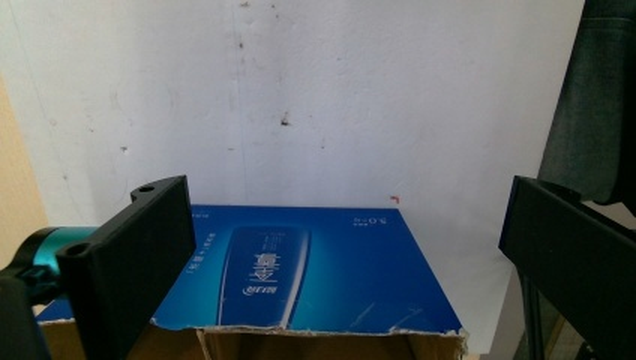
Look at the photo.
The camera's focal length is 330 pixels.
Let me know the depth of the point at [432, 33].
0.281 m.
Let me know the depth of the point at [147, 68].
0.284 m.
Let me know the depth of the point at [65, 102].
0.292 m.
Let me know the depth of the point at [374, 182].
0.329 m.
